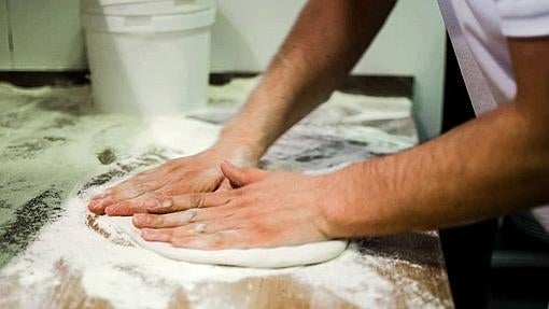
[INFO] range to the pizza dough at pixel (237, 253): 46.4 in
